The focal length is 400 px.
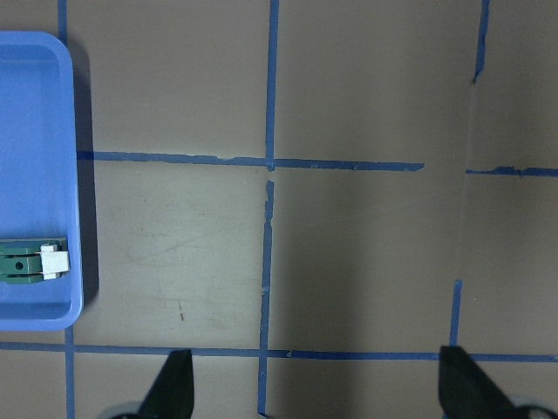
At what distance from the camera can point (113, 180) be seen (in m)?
0.479

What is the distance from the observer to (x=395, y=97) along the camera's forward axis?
47.6 cm

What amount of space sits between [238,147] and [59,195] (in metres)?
0.218

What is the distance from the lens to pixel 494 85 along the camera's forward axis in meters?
0.477

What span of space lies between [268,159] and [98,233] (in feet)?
0.730

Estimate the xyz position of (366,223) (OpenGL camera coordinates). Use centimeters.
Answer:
(10.4, -1.6, -49.3)

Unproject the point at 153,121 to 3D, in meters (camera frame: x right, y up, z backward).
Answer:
(-0.149, 0.104, -0.472)

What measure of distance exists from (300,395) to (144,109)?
1.318 ft

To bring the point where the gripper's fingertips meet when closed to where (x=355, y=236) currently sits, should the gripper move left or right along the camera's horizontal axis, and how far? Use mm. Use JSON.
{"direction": "right", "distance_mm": 78}

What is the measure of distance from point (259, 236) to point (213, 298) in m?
0.095

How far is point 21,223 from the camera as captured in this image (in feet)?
1.572

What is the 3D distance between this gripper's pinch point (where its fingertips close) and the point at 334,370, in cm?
38.7

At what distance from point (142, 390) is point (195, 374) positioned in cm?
7.1

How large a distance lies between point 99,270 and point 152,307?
7.8 centimetres

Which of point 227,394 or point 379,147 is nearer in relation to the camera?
point 379,147

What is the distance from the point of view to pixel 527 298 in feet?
1.675

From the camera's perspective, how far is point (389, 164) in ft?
1.591

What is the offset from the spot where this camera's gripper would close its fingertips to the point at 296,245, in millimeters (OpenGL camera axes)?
(5, 15, -333)

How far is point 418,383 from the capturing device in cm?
52.0

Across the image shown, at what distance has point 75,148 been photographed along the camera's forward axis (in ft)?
1.454

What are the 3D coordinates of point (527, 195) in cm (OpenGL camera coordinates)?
(30.2, 2.0, -49.5)

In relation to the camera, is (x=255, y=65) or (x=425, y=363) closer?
(x=255, y=65)

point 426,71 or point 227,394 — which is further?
point 227,394

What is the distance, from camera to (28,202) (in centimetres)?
47.7

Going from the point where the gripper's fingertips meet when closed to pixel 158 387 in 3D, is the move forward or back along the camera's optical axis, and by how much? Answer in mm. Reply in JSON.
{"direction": "back", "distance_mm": 41}
